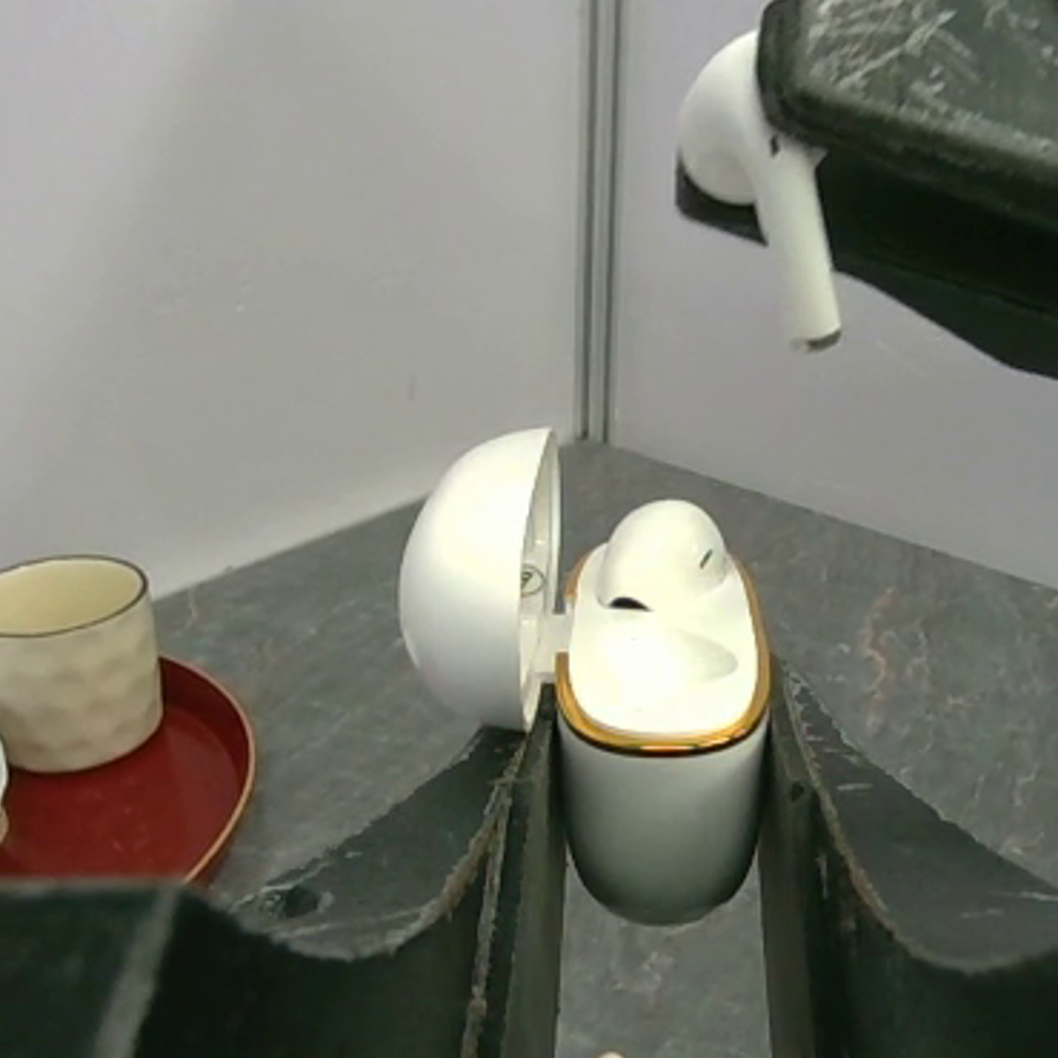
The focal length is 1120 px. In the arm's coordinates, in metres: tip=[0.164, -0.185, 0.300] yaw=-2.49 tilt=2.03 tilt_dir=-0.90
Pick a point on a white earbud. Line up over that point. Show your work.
White earbud: at (744, 161)
Going straight down, the gripper lands at: (669, 692)
Gap right in the image ≈ 0.005 m
Gap up in the image ≈ -0.013 m (measured parallel to the ground, though from here the point appears above the landing spot)
Image right, in the arm's axes = (cos(yaw), sin(yaw)) = (cos(-2.49), sin(-2.49)) = (-0.795, -0.606)
Image up, in the arm's axes = (-sin(yaw), cos(yaw)) = (0.606, -0.795)
Move = gap right × image right + gap up × image up = 0.005 × (-0.795, -0.606) + (-0.013) × (0.606, -0.795) = (-0.012, 0.007) m
Target = tip + move = (0.164, -0.185) + (-0.012, 0.007) = (0.152, -0.178) m
Distance to move = √((-0.012)² + 0.007²) = 0.014 m
Lined up before the move (within 0.02 m)? 0.014 < 0.02, so yes
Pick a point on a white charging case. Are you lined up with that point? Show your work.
White charging case: at (661, 690)
Going straight down, the gripper lands at: (669, 692)
Gap right in the image ≈ -0.001 m
Gap up in the image ≈ -0.023 m
Image right, in the arm's axes = (cos(yaw), sin(yaw)) = (cos(-2.49), sin(-2.49)) = (-0.795, -0.606)
Image up, in the arm's axes = (-sin(yaw), cos(yaw)) = (0.606, -0.795)
Move = gap right × image right + gap up × image up = -0.001 × (-0.795, -0.606) + (-0.023) × (0.606, -0.795) = (-0.013, 0.019) m
Target = tip + move = (0.164, -0.185) + (-0.013, 0.019) = (0.151, -0.166) m
Distance to move = √((-0.013)² + 0.019²) = 0.023 m
Lined up (within 0.02 m)? 0.023 ≥ 0.02, so no
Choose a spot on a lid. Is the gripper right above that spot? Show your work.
Lid: at (478, 567)
Going straight down, the gripper lands at: (669, 692)
Gap right in the image ≈ -0.021 m
Gap up in the image ≈ -0.022 m (measured parallel to the ground, though from here the point appears above the landing spot)
Image right, in the arm's axes = (cos(yaw), sin(yaw)) = (cos(-2.49), sin(-2.49)) = (-0.795, -0.606)
Image up, in the arm's axes = (-sin(yaw), cos(yaw)) = (0.606, -0.795)
Move = gap right × image right + gap up × image up = -0.021 × (-0.795, -0.606) + (-0.022) × (0.606, -0.795) = (0.003, 0.030) m
Target = tip + move = (0.164, -0.185) + (0.003, 0.030) = (0.167, -0.155) m
Distance to move = √(0.003² + 0.030²) = 0.030 m
Lined up (within 0.02 m)? 0.030 ≥ 0.02, so no
